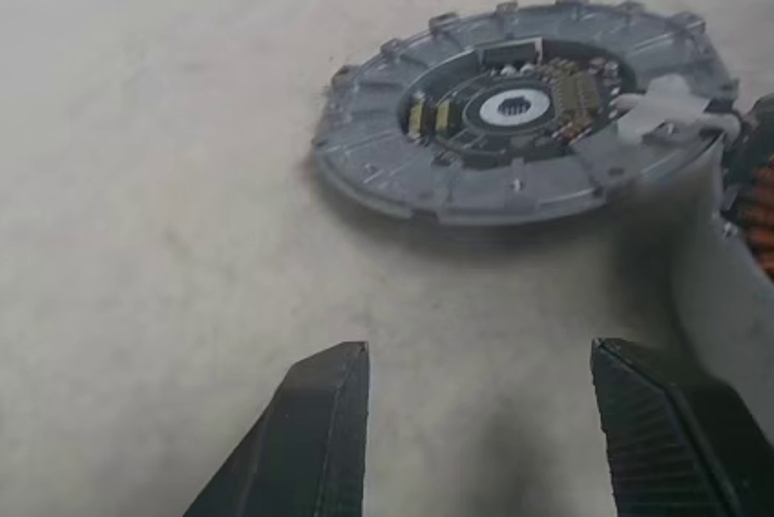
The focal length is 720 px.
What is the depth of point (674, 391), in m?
0.086
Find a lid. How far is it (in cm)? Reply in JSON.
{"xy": [508, 116], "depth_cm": 14.6}
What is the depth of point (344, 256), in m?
0.139
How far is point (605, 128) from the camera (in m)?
0.130
